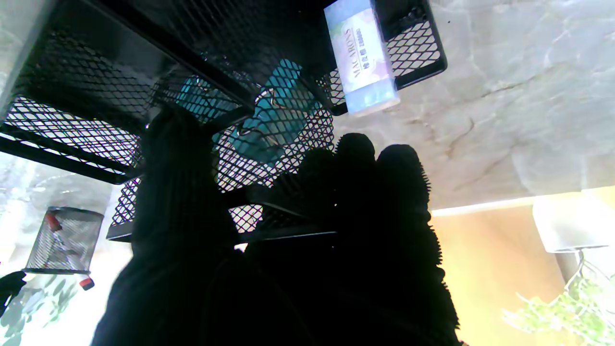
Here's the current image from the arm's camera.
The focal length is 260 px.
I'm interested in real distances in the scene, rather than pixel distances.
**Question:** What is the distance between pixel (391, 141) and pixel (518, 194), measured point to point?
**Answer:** They're about 263mm apart.

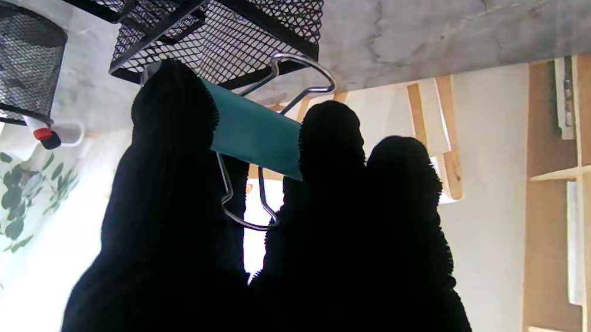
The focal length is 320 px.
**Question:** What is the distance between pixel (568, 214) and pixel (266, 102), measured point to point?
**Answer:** They're about 352mm apart.

